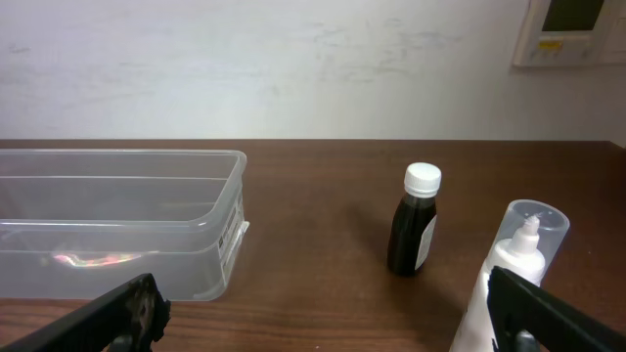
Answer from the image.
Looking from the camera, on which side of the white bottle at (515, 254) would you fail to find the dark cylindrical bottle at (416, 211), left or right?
right
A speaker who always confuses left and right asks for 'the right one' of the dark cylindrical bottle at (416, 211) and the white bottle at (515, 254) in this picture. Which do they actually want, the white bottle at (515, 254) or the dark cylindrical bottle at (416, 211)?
the dark cylindrical bottle
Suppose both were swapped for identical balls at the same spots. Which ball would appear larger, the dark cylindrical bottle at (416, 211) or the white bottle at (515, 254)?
the white bottle
